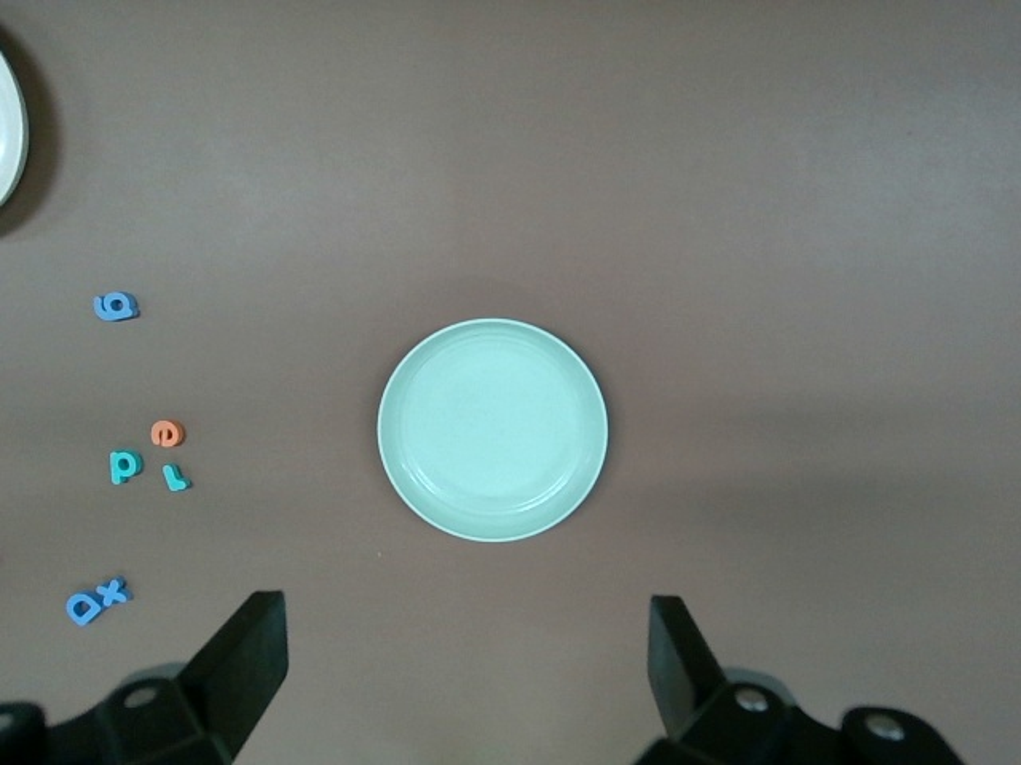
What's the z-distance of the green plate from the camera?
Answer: I'd estimate 55.4 centimeters.
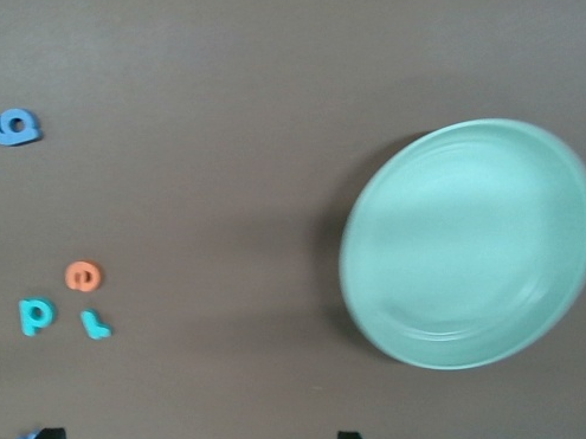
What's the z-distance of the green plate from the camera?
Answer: I'd estimate 36.9 centimeters.
